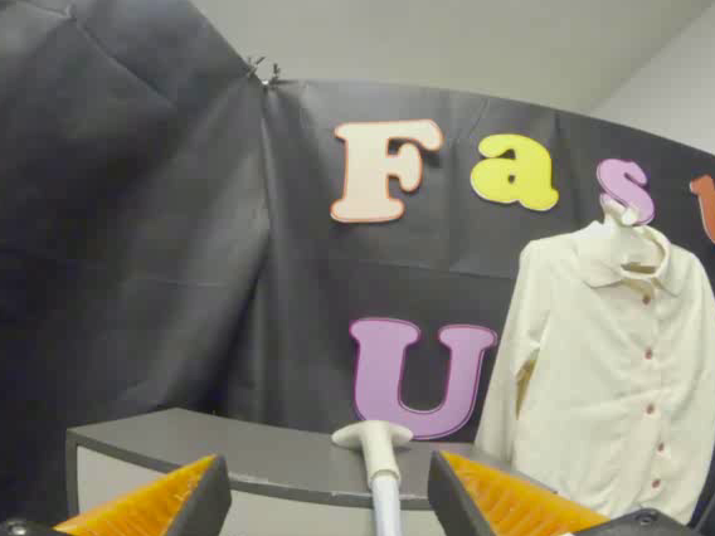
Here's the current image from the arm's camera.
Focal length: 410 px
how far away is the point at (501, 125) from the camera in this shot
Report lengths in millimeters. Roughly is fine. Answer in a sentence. The point at (501, 125) sits 1058 mm from the camera.
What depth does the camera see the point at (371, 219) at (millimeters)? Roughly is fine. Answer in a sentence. The point at (371, 219) lies at roughly 946 mm from the camera.
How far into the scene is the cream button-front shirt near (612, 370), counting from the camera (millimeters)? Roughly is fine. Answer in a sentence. The distance between the lens and the cream button-front shirt near (612, 370) is 504 mm.
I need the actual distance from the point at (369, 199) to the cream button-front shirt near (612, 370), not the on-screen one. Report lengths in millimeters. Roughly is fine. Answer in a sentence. The distance of the point at (369, 199) from the cream button-front shirt near (612, 370) is about 671 mm.
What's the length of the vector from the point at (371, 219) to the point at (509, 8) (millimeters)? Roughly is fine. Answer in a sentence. The distance from the point at (371, 219) to the point at (509, 8) is 1920 mm.
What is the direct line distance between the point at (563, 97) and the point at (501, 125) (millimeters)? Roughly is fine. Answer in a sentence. In the real scene, the point at (563, 97) and the point at (501, 125) are separated by 1816 mm, point to point.
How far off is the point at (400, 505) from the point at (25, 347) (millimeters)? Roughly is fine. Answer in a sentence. The point at (400, 505) lies at a distance from the point at (25, 347) of about 517 mm.
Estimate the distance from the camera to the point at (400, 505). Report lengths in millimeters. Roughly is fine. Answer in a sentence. Seen from the camera, the point at (400, 505) lies at a depth of 303 mm.
